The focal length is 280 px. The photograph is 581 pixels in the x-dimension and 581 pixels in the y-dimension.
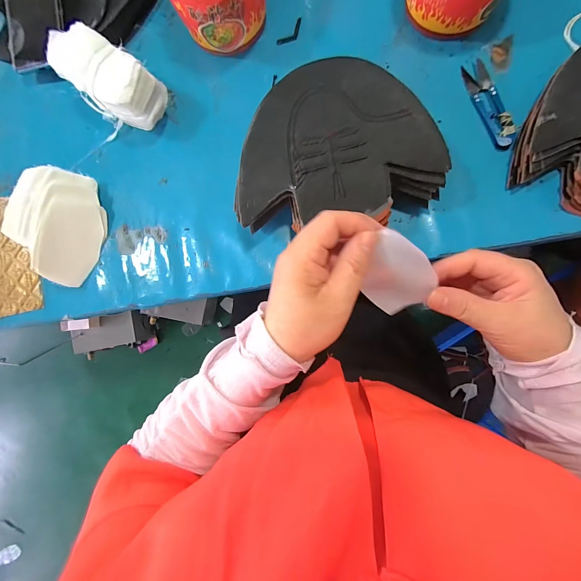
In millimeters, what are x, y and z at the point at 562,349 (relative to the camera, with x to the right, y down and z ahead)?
(195, 43, 203)

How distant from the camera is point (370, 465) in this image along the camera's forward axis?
6.74 inches

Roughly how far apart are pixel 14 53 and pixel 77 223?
0.222m

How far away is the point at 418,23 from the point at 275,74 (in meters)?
0.169

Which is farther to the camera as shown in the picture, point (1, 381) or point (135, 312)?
point (1, 381)

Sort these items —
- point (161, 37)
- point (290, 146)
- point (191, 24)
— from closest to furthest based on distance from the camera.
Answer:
point (290, 146) → point (191, 24) → point (161, 37)

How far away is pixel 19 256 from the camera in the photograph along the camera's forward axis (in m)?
0.344

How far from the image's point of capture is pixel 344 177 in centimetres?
27.0

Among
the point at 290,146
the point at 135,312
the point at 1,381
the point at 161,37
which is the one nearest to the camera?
the point at 290,146

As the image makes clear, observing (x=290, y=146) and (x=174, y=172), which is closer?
(x=290, y=146)

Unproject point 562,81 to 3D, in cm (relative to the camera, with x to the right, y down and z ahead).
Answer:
(26.5, -20.3, 27.5)

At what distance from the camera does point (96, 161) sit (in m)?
0.346

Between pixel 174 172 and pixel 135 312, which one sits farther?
pixel 135 312

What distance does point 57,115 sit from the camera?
1.159 feet

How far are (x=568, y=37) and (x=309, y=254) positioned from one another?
40.9 centimetres

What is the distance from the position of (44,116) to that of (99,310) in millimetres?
254

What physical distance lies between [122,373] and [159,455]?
1.005 metres

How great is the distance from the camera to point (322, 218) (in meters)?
0.192

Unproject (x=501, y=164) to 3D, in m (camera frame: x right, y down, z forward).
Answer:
(0.234, -0.140, 0.313)

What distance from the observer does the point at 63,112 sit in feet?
1.159

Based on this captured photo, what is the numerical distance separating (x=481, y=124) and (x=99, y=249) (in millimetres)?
463

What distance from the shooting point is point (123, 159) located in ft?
1.138

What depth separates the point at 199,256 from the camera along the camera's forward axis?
0.338 m
